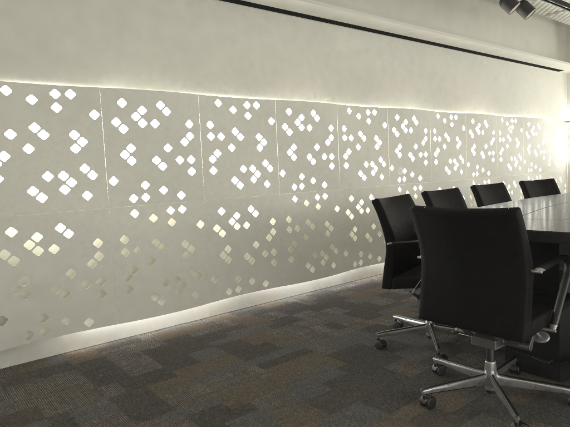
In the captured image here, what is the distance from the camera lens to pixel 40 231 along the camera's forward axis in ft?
8.13

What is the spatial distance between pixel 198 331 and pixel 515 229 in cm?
192

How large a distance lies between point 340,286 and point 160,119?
6.20ft

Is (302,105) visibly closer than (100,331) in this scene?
No

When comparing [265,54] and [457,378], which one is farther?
[265,54]

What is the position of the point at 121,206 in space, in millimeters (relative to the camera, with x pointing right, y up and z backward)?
(-912, 39, -2757)

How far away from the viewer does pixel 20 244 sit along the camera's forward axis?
2.43 metres

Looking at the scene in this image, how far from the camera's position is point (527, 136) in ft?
19.1

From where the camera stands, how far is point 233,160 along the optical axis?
3193mm

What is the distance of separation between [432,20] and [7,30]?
3.59 m

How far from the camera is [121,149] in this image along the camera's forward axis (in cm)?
274

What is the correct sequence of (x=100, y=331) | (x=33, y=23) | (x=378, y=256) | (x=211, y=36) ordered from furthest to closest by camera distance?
(x=378, y=256) > (x=211, y=36) > (x=100, y=331) > (x=33, y=23)

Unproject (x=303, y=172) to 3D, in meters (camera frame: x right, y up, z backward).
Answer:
(0.14, 0.30, -3.59)

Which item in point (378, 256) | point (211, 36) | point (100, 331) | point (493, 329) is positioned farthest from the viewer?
point (378, 256)

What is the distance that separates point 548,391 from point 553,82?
5510 mm

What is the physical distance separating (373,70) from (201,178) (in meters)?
1.90

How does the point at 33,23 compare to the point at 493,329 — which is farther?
the point at 33,23

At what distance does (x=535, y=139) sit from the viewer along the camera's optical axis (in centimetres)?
581

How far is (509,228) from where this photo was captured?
1.59 meters

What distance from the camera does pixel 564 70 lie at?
6.21m

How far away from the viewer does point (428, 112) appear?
4.49 m

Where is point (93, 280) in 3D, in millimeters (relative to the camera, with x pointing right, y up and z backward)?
(-1036, -362, -2666)

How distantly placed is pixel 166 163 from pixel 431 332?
1.74 meters
